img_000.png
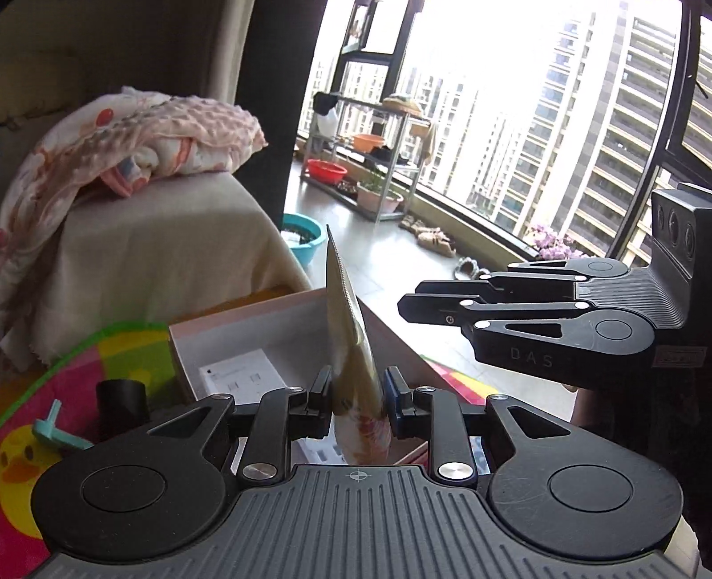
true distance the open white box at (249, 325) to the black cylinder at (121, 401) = 5.7in.
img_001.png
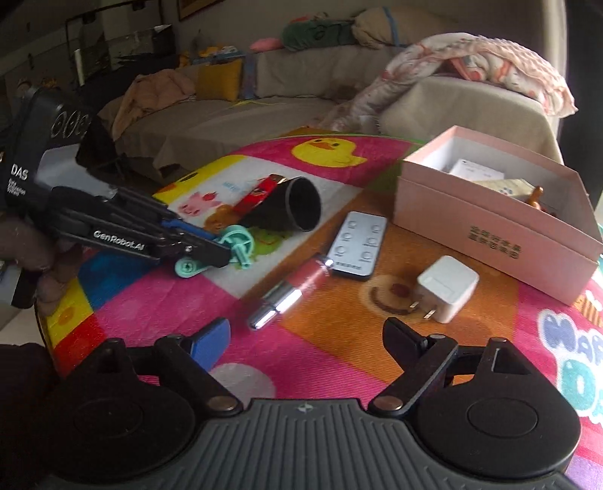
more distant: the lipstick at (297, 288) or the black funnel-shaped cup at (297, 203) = The black funnel-shaped cup.
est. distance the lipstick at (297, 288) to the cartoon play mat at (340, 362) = 2.3in.
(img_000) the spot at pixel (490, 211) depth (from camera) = 86.7in.
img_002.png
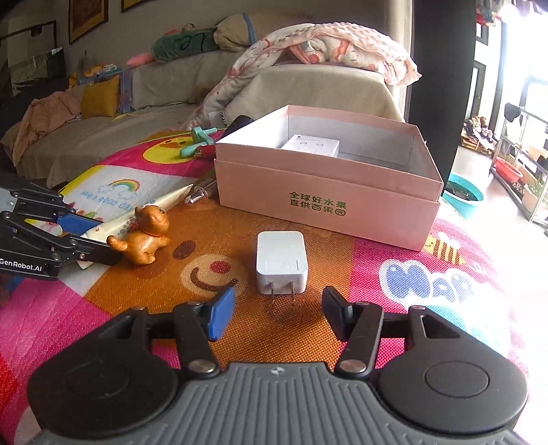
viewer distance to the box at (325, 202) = 8.2in.
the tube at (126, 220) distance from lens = 7.8in.
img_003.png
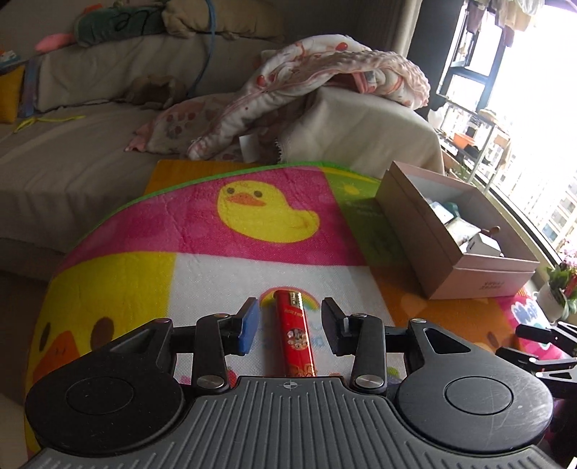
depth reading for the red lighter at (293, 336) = 7.3in.
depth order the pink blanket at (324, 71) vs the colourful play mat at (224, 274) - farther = The pink blanket.
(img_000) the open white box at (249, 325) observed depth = 12.3in.
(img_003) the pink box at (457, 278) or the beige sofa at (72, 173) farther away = The beige sofa.
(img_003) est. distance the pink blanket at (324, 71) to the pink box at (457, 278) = 14.7in.
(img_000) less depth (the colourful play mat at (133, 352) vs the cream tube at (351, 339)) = The cream tube.
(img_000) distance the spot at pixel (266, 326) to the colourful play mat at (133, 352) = 6.0in.
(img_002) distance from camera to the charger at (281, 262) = 6.6in.
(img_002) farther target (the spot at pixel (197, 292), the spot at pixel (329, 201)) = The spot at pixel (329, 201).
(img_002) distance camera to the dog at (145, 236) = 7.2in.
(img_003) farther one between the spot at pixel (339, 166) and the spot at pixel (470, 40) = The spot at pixel (470, 40).
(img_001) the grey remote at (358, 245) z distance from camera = 9.2in.
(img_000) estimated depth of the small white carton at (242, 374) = 11.3in.
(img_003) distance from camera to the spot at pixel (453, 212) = 15.4in.
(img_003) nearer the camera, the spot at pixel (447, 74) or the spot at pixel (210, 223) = The spot at pixel (210, 223).
